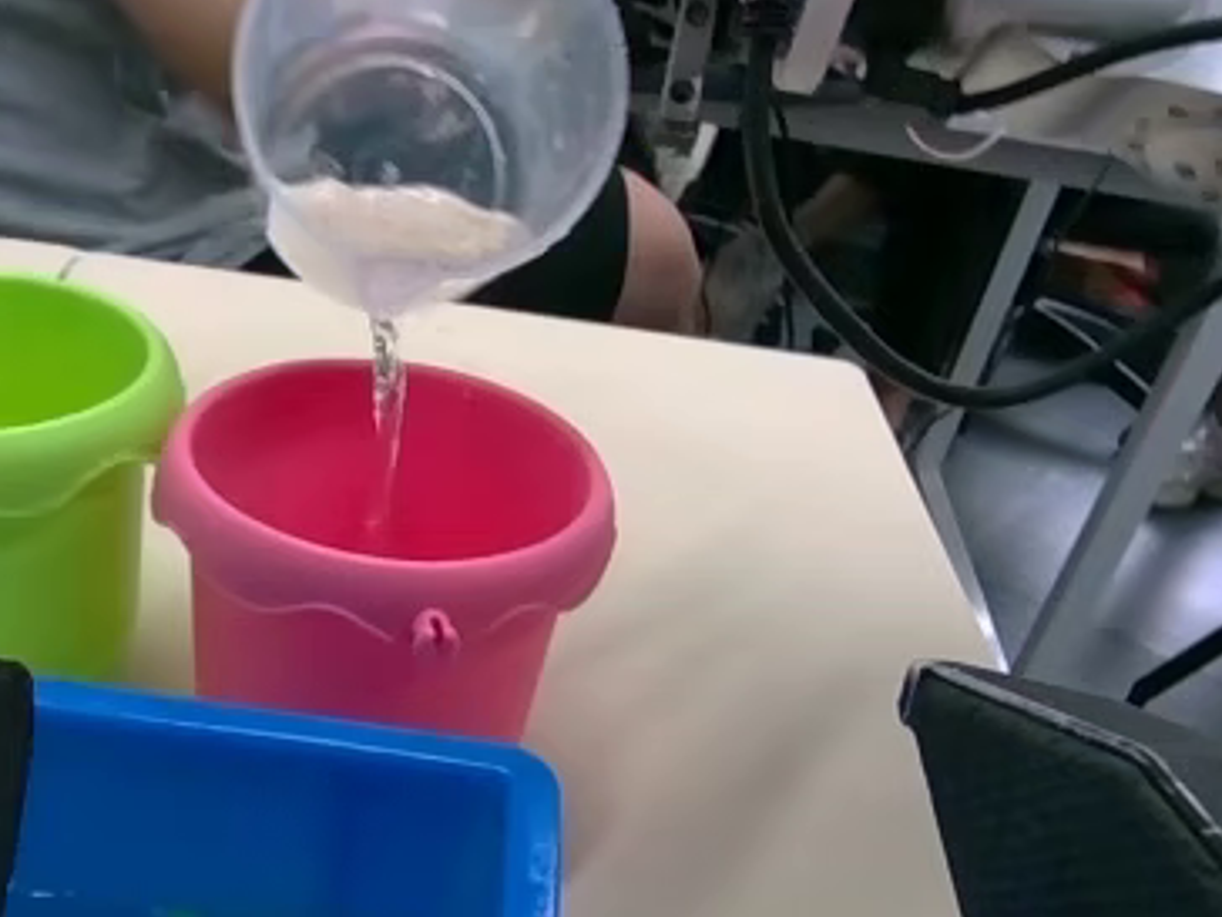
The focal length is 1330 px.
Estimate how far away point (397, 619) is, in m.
0.306
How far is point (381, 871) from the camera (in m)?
0.285
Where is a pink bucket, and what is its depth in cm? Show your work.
Position in the image: (411, 619)
Edges: (156, 510), (601, 572)
Size in pixels = √((601 − 156)² + (572 − 510)²) = 449 px
Real size ≈ 11.2 cm
Distance = focal length × real size / size in pixels = 1330 × 11.2 / 449 = 33.2 cm
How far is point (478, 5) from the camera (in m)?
0.317
